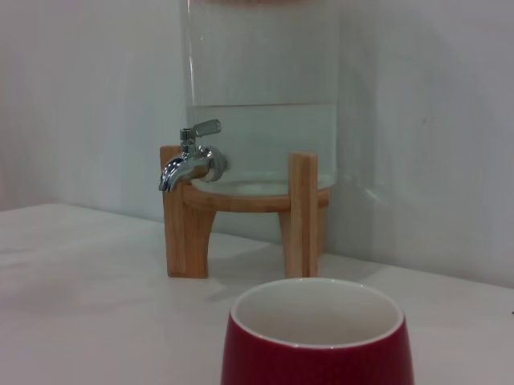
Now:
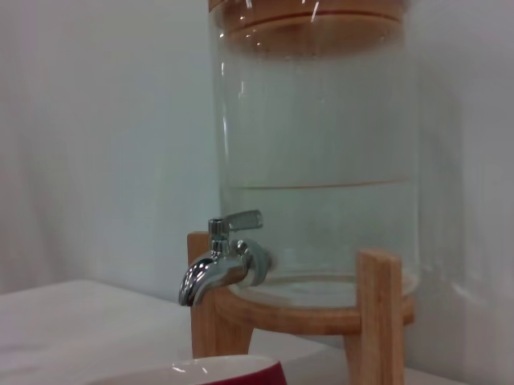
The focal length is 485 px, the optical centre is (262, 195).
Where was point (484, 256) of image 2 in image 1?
[388, 166]
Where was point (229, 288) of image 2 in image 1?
[194, 183]
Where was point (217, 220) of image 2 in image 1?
[186, 129]
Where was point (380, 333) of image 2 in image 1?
[302, 207]
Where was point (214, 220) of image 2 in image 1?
[185, 129]
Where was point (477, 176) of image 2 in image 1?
[385, 104]
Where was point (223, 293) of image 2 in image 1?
[190, 190]
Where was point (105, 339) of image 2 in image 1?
[85, 244]
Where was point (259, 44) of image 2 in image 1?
out of view
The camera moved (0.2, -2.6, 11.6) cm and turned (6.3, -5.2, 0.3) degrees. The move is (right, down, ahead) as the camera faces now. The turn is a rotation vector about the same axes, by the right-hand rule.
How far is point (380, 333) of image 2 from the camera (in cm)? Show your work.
Match in image 1: (302, 207)
Lens distortion: small
With the camera's turn undone = (302, 207) rotated by (-6.3, 5.2, -0.3) degrees = (348, 261)
Parallax in y = 261 − 333 = -72 px
Pixels from centre = 261 − 195 = 66 px
Depth = (focal length × move down − pixels from centre × move ahead) ÷ parallax = (485 × (-2.6) − 66 × 11.6) ÷ (-72) = (-1261 − 765.6) ÷ (-72) = -2026.6 ÷ (-72) = 28.1 cm
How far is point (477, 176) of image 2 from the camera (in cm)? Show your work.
Match in image 1: (385, 104)
Lens distortion: small
With the camera's turn undone = (385, 104) rotated by (-6.3, 5.2, -0.3) degrees = (431, 156)
Parallax in x = 431 − 477 = -46 px
Pixels from centre = 431 − 262 = 169 px
Depth = (focal length × move right − pixels from centre × move ahead) ÷ parallax = (485 × 0.2 − 169 × 11.6) ÷ (-46) = (97 − 1960.4) ÷ (-46) = -1863.4 ÷ (-46) = 40.5 cm
